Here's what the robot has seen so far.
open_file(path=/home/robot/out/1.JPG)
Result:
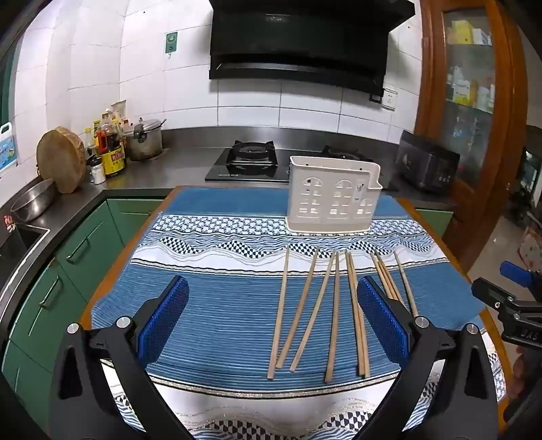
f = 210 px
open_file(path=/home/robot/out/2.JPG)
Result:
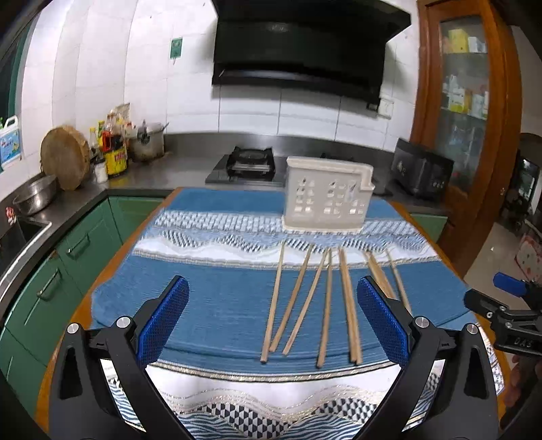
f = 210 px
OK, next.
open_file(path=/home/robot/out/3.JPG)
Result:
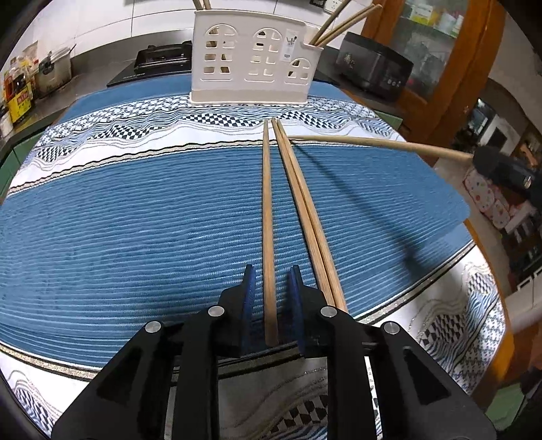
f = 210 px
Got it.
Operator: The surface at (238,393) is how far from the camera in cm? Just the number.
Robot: 8.5
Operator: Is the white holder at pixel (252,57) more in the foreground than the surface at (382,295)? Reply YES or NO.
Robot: NO.
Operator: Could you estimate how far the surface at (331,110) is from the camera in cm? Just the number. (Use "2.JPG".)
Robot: 101.3
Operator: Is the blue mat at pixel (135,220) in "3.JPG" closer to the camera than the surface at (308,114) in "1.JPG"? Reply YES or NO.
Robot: YES.
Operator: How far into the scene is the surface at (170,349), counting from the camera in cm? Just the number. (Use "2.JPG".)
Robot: 20.0
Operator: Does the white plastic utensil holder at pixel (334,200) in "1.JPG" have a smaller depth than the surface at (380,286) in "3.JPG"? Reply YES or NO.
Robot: NO.
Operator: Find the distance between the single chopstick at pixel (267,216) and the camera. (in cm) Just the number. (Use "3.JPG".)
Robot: 15.4
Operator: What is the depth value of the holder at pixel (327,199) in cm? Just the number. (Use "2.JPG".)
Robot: 42.0
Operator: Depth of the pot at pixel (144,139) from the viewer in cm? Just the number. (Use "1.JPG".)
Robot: 79.7
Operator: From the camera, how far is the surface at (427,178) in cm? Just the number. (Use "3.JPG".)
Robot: 26.2
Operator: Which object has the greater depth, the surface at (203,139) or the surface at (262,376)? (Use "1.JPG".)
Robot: surface at (203,139)
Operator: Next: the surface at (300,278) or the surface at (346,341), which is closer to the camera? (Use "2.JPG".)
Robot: surface at (346,341)
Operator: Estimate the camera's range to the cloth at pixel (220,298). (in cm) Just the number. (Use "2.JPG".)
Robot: 28.2
